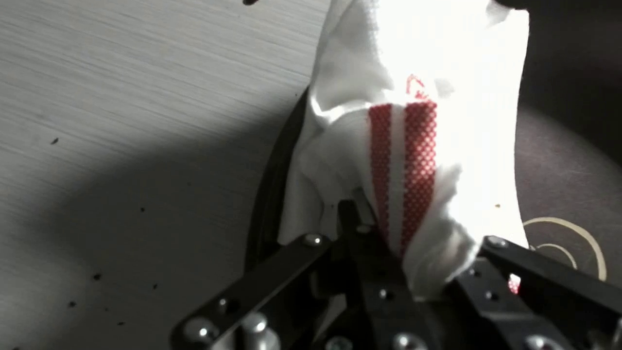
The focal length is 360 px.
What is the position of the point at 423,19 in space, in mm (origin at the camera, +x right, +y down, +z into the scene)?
(44, -61, 140)

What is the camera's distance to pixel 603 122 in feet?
0.673

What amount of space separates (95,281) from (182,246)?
0.182ft

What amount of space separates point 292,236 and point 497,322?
0.107 m

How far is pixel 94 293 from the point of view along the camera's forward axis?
21.1cm

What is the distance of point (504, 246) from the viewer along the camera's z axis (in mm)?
119

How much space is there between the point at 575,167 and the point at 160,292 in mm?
251

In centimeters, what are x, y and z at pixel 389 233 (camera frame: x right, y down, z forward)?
(2.5, 1.8, 11.4)

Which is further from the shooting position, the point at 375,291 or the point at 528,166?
the point at 528,166

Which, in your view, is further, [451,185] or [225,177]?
[225,177]

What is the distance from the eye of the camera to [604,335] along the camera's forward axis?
94 millimetres

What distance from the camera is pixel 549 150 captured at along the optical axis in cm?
20.6

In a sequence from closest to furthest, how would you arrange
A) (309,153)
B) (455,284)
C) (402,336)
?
(402,336)
(455,284)
(309,153)

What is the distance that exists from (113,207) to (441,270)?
19.3 cm

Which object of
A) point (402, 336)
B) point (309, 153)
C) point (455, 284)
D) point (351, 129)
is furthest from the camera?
point (309, 153)

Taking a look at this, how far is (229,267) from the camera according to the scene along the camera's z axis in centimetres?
20.9

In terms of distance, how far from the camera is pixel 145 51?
0.222 metres

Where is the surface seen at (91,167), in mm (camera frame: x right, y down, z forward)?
(-134, -5, 217)

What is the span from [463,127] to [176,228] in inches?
6.71

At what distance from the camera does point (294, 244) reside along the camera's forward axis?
0.117m

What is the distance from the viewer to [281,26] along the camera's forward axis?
22.3 cm

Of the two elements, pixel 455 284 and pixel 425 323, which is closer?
pixel 425 323

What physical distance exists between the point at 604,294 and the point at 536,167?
0.408 ft
